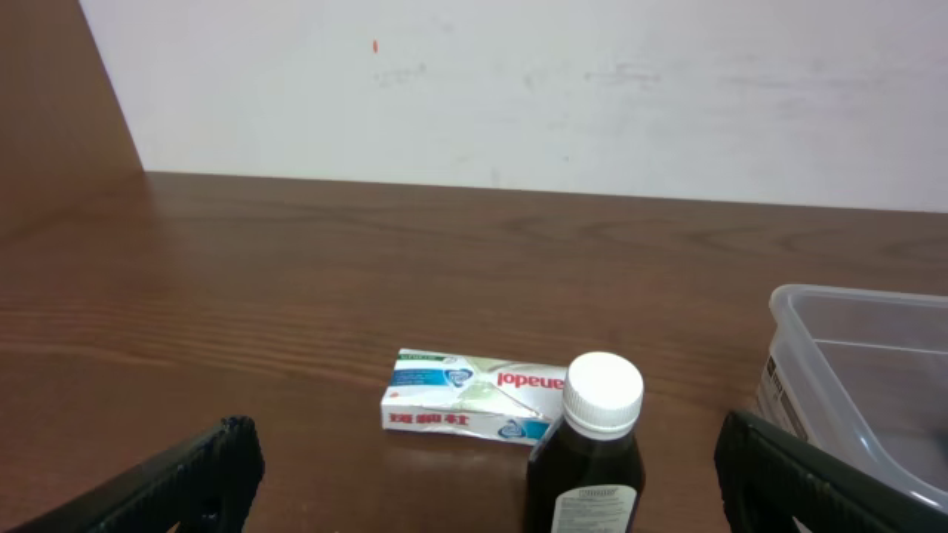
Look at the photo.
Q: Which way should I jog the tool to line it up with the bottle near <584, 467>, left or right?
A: Pretty sure it's right.
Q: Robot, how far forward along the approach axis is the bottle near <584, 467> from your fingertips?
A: Looks like 67mm.
